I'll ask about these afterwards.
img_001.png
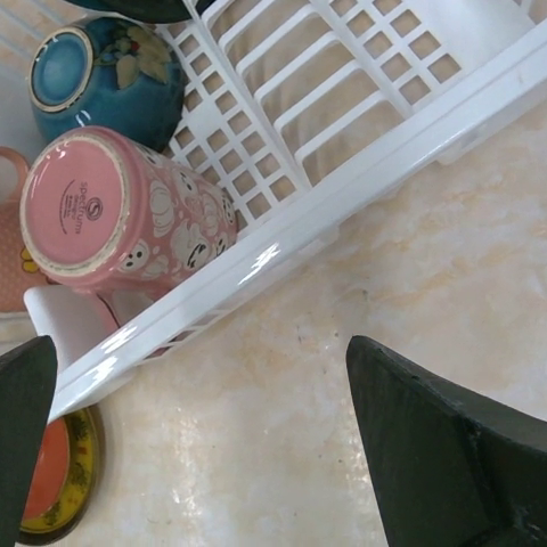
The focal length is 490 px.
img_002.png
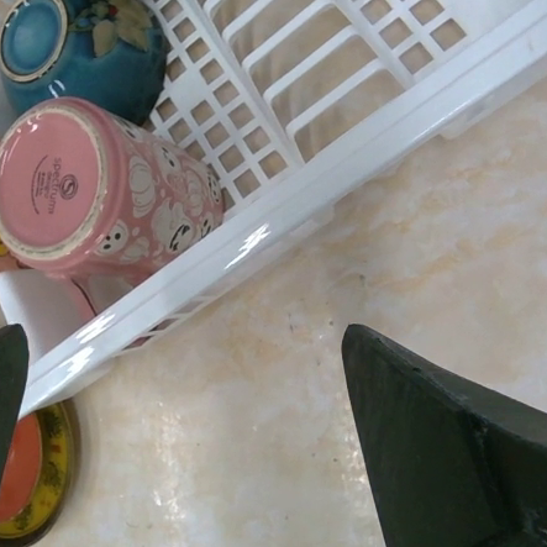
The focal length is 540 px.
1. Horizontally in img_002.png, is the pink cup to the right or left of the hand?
left
